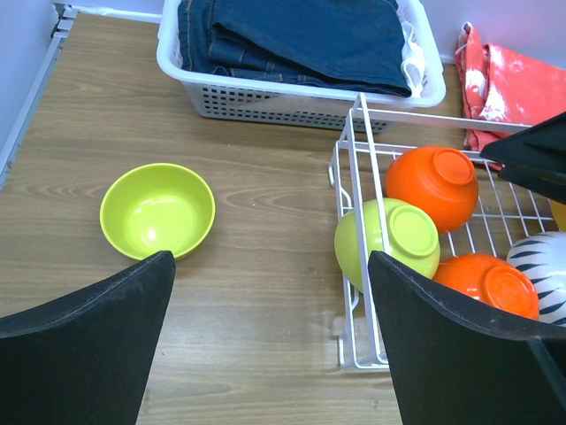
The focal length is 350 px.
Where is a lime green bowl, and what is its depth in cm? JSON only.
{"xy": [157, 208], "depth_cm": 39.5}
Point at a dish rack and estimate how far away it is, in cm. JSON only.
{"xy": [527, 217], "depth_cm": 47.5}
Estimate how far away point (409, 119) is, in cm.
39.4
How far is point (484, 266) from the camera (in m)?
0.334
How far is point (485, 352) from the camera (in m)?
0.064
